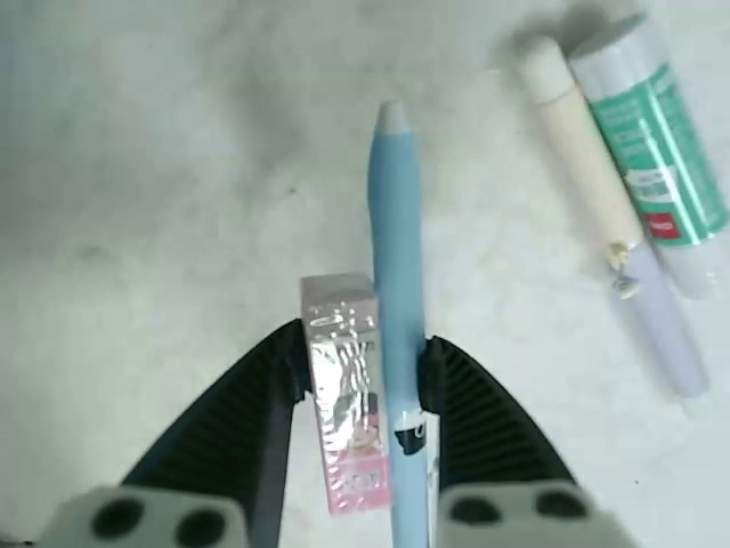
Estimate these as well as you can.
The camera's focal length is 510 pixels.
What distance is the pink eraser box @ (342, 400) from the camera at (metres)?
About 0.130 metres.
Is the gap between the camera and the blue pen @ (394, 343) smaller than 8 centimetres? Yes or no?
No.
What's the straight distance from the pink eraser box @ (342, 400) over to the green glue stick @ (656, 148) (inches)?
About 4.3 inches.
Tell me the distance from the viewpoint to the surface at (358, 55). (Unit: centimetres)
About 14.0 centimetres.
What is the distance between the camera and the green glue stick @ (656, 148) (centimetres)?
About 14.4 centimetres.
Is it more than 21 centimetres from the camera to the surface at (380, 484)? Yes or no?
No.
